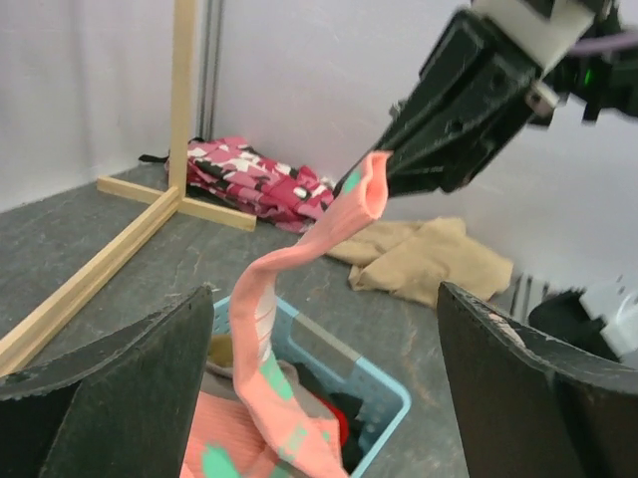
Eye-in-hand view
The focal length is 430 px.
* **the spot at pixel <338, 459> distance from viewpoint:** 13 inches.
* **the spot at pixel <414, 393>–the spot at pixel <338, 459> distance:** 8 inches.
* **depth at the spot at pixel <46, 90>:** 25 inches.
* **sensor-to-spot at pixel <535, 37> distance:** 9 inches.
